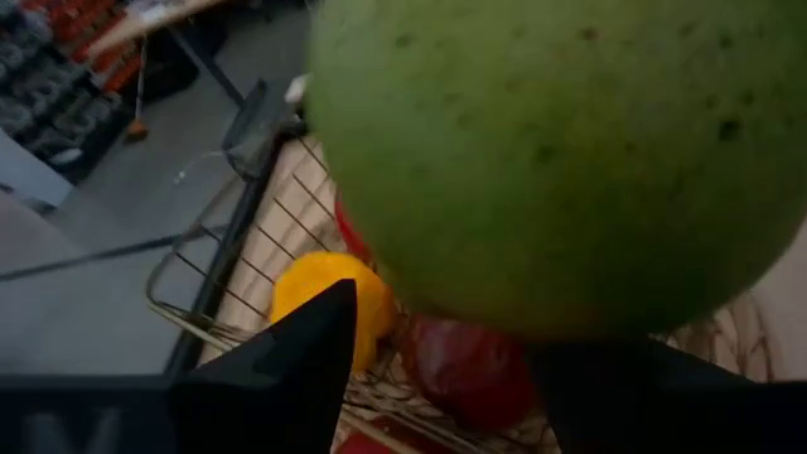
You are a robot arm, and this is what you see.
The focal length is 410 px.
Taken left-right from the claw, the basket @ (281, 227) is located 15 centimetres to the left.
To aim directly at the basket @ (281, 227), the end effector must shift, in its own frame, down.
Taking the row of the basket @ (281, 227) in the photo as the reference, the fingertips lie below it.
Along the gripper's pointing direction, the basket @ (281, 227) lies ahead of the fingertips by 34 centimetres.
